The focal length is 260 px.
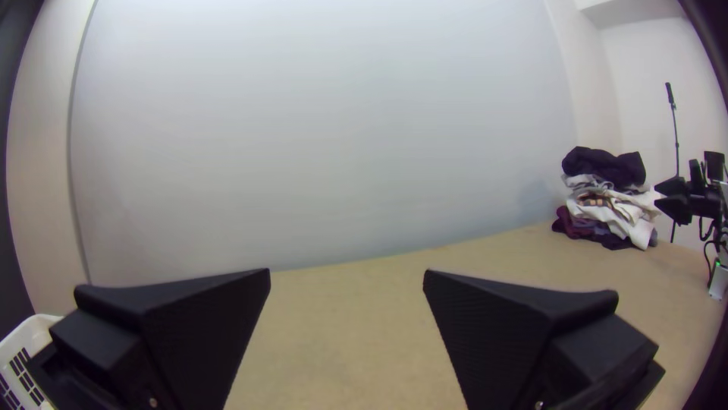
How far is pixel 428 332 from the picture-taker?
0.922 ft

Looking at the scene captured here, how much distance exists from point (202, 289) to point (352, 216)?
1.790ft

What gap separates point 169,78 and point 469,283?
67.7cm

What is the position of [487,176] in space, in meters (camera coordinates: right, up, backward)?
(0.417, 0.099, -0.683)

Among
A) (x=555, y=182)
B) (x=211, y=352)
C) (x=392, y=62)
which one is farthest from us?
(x=555, y=182)

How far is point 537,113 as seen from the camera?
0.70m

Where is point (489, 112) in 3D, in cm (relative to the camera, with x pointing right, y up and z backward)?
(42.3, 28.6, -64.9)

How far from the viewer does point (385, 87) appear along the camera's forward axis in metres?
0.57

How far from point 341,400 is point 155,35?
32.43 inches

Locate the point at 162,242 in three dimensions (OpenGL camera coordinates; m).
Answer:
(-0.433, -0.077, -0.507)

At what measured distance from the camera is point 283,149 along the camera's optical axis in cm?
54.7

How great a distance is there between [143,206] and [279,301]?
41.9cm

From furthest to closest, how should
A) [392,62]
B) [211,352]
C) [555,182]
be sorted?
[555,182] > [392,62] > [211,352]

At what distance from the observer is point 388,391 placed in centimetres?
19.9

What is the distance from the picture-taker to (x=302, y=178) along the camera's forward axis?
0.57m

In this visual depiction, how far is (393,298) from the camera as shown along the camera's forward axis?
1.213 feet

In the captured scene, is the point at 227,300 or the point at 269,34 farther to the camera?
the point at 269,34

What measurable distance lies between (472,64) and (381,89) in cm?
31.3

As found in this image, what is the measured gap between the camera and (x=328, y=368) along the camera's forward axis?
0.24 m

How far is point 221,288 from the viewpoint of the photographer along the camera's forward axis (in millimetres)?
73

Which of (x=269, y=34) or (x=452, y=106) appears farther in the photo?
(x=452, y=106)

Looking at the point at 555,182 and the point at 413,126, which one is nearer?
the point at 413,126

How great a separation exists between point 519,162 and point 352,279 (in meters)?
0.68
